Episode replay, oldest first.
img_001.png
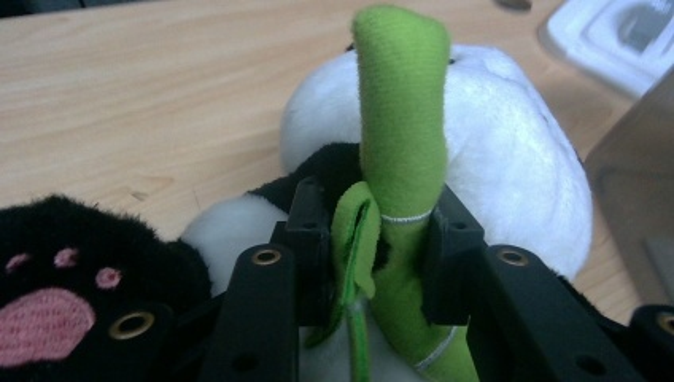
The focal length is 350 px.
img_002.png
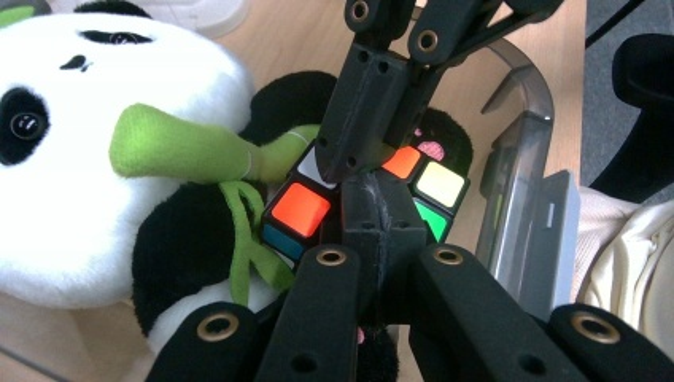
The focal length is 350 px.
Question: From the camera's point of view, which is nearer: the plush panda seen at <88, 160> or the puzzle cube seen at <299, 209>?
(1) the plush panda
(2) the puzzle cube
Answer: 2

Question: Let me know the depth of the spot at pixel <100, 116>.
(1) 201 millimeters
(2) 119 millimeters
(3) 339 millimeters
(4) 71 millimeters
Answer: 2

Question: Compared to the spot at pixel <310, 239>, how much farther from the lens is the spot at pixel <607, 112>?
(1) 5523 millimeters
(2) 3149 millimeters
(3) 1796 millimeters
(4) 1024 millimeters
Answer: 4

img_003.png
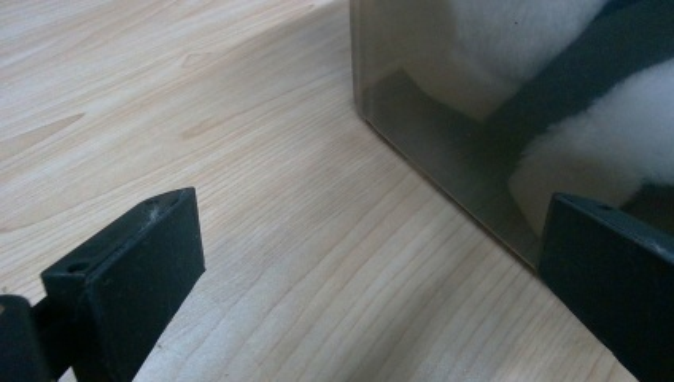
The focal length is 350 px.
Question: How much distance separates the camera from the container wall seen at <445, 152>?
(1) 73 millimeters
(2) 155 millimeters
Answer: 2

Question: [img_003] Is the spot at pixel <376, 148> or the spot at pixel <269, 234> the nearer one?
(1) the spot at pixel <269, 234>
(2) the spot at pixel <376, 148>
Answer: 1

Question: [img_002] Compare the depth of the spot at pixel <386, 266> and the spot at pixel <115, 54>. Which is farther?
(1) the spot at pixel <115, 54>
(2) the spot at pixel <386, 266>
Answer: 1

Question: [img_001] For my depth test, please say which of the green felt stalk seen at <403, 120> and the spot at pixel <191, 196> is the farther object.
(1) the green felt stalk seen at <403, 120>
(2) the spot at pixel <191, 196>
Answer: 2

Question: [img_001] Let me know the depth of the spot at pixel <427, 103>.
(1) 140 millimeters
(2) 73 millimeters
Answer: 2

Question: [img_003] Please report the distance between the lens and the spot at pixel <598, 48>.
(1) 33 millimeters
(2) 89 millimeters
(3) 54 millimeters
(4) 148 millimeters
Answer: 2

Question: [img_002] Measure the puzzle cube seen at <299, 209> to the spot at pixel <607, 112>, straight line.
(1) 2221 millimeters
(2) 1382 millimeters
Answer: 2

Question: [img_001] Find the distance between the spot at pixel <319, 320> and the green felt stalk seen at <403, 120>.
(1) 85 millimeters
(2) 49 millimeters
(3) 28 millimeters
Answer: 2

